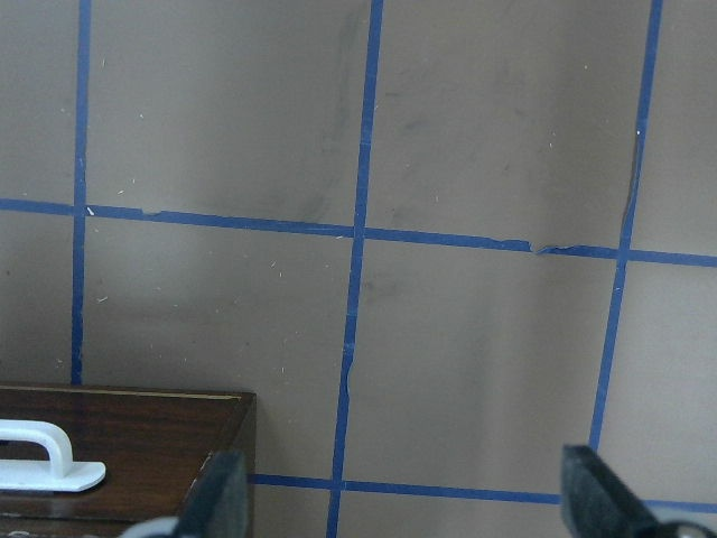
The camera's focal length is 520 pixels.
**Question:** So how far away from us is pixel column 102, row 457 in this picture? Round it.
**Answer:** 14 in

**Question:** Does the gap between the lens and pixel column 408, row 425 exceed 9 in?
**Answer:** Yes

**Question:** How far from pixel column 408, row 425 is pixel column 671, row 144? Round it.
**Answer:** 13 in

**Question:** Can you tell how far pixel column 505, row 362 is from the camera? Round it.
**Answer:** 19 in

